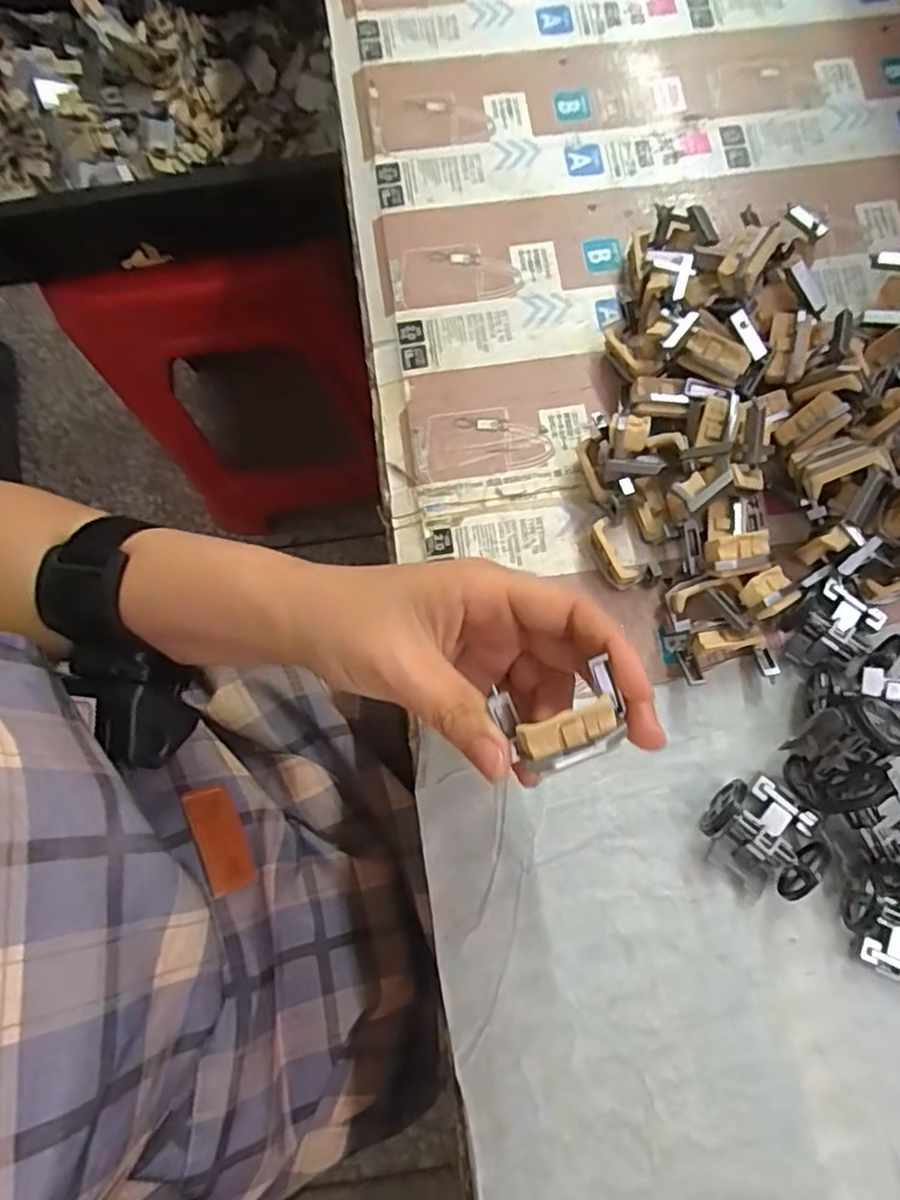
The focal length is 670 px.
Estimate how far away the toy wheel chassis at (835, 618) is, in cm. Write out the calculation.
Edges: (855, 594), (802, 668)
Real span ≈ 4.2 cm
Apparent span = sqrt((855 - 802)^2 + (668 - 594)^2) = 91 px
Depth = focal length * real span / apparent span = 670 * 4.2 / 91 = 30.9 cm
